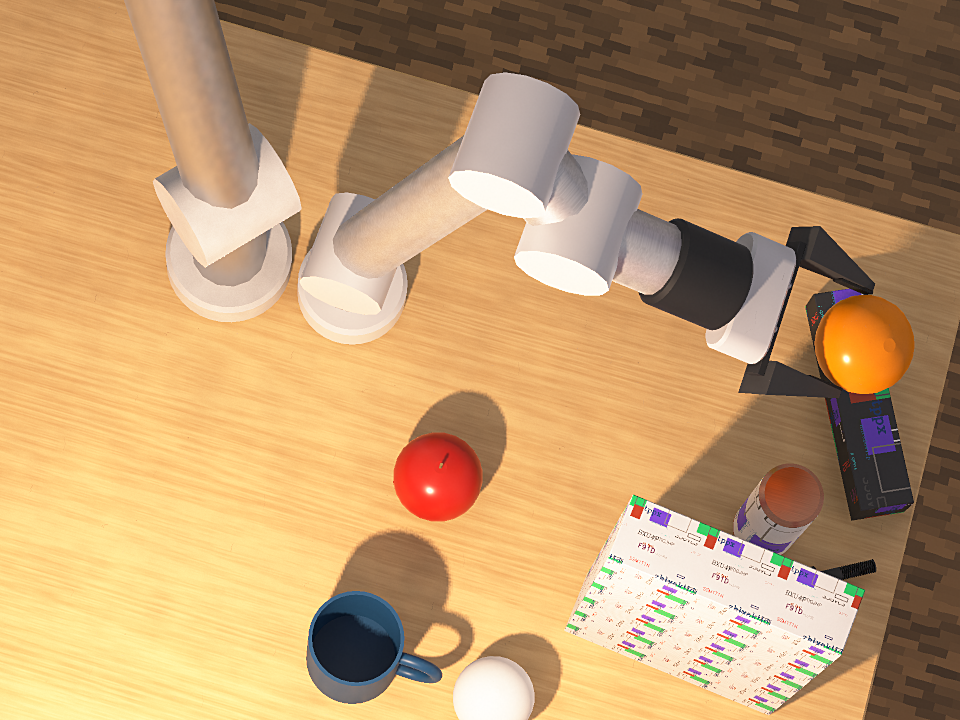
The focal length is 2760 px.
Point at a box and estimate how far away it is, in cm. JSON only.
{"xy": [712, 607], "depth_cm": 203.2}
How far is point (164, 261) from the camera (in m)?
2.37
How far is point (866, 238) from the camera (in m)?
2.42
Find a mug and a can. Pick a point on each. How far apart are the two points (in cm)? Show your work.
Mug: at (360, 649), depth: about 228.2 cm
Can: at (780, 508), depth: about 220.9 cm
Offset in the image plane: about 36.0 cm
Depth offset = 228.2 - 220.9 = 7.3 cm
Total distance = sqrt(offset in the image plane^2 + depth offset^2) = sqrt(36.0^2 + 7.3^2) = 36.7 cm
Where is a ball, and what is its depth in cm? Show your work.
Pixel: (493, 691)
Edges: (454, 688), (533, 688)
Apparent size = 533 - 454 = 79 px
True size: about 6.4 cm
Distance = focal length * true size / apparent size = 2760 * 6.4 / 79 = 223.6 cm
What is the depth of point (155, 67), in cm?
200.1
